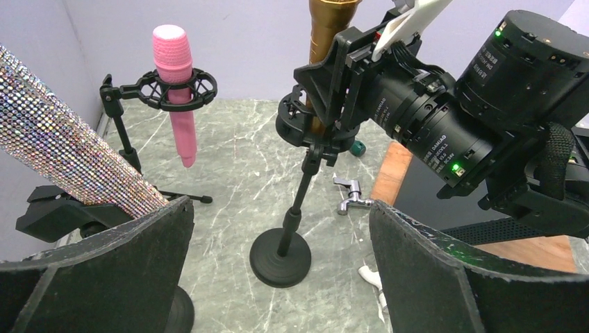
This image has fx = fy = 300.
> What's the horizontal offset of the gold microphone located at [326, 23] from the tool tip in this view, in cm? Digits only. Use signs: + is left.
-3.3
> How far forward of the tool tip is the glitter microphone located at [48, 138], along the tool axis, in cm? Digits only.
3.2
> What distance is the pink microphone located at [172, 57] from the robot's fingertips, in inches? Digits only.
11.3
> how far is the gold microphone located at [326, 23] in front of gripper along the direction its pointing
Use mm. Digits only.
190
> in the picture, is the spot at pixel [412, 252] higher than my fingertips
no
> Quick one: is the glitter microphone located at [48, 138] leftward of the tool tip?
yes
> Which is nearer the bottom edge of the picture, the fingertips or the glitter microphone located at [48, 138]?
the fingertips
